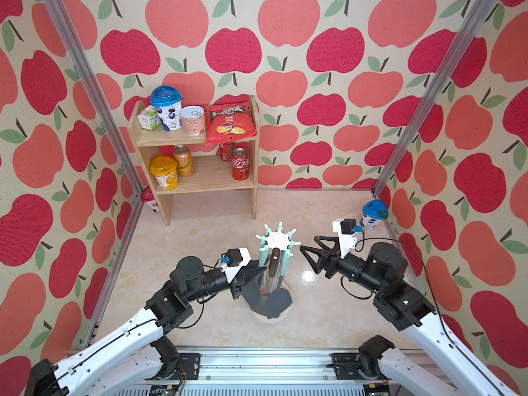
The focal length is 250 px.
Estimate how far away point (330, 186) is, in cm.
126.9
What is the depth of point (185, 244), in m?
1.03
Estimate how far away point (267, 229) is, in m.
0.59
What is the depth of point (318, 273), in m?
0.62
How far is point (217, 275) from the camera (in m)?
0.59
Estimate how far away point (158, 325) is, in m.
0.51
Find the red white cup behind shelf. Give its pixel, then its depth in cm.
(147, 196), 107.0 cm
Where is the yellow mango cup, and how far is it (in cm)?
(166, 177), 87.9 cm
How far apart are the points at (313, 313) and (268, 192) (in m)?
0.59
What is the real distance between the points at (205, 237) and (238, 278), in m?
0.51
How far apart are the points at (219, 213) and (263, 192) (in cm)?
24.7
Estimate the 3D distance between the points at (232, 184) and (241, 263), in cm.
48.1
